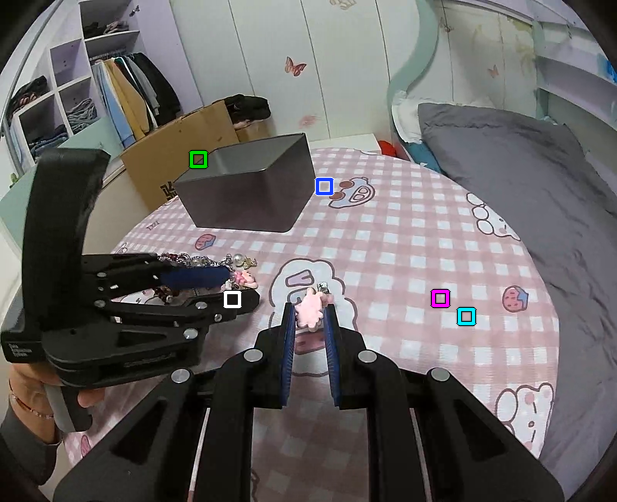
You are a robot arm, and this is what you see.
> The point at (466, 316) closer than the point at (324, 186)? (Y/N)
Y
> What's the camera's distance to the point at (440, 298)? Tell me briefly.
Roughly 141 millimetres from the viewpoint.
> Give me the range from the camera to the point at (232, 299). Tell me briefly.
About 149 millimetres from the camera.
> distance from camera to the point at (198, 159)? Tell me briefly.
Depth: 764 millimetres.
